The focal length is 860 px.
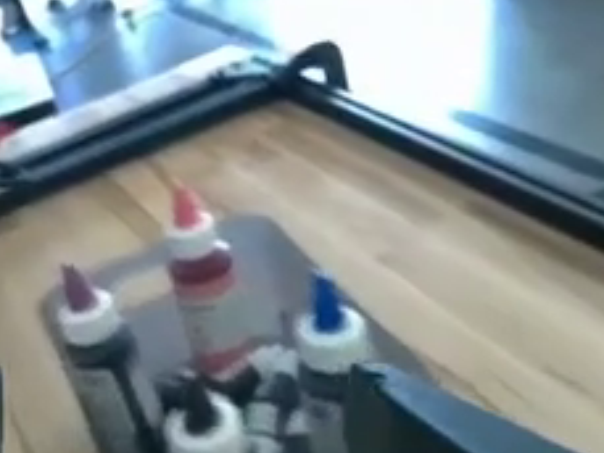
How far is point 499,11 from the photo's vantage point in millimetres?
3419

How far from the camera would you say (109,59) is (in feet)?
12.124

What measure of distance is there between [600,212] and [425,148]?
6.01 inches

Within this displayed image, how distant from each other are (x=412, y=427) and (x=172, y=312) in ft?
1.559

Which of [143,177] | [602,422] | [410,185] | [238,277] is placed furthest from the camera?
[143,177]

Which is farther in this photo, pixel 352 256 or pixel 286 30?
pixel 286 30

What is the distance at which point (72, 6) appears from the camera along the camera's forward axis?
4.244 meters

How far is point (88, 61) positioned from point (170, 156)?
3.115 metres

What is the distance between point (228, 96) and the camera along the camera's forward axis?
83.3 cm

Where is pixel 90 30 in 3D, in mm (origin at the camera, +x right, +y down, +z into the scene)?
(-1017, -951, 4067)

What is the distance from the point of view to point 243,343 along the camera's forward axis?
48.0 centimetres

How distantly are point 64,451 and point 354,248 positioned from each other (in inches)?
9.44

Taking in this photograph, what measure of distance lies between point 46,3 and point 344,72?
12.335 ft

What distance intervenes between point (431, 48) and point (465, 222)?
274.2 centimetres

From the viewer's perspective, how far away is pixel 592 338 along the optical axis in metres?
0.484

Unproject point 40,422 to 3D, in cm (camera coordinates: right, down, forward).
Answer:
(-15.4, 11.7, 48.7)

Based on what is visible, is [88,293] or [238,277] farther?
[238,277]

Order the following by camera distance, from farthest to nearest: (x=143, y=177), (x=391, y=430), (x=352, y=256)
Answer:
(x=143, y=177)
(x=352, y=256)
(x=391, y=430)

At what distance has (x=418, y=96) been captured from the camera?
9.604 ft

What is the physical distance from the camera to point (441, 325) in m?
0.513

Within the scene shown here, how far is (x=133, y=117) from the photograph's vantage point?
0.831 meters

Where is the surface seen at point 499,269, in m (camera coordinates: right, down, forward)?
(0.114, 0.027, 0.549)
